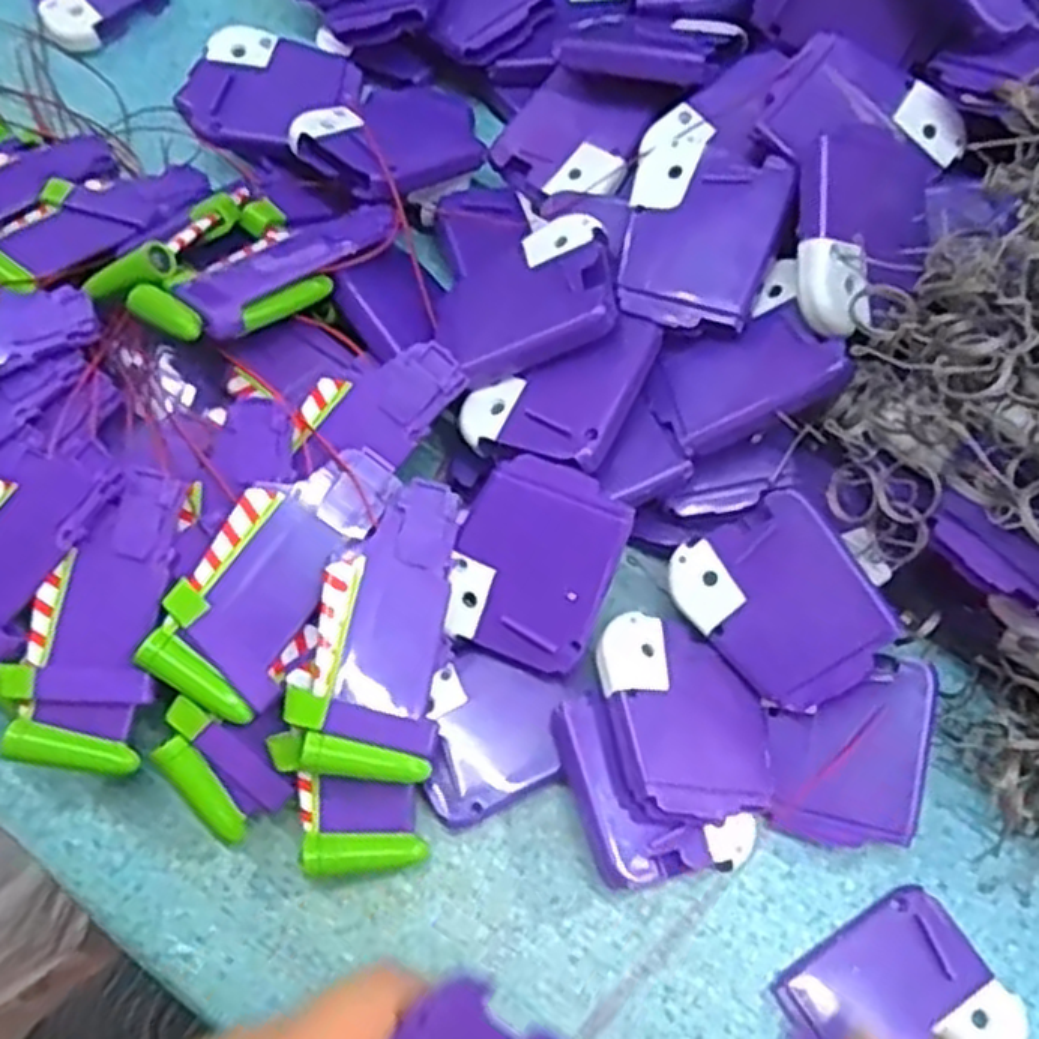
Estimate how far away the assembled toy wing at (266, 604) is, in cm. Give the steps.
Edges: (371, 450), (199, 707)
Physical size: about 9.3 cm
Size in pixels = sqrt((371 - 199)^2 + (707 - 450)^2) = 309 px
Focal length: about 990 px
Depth = focal length * physical size / size in pixels = 990 * 9.3 / 309 = 29.8 cm
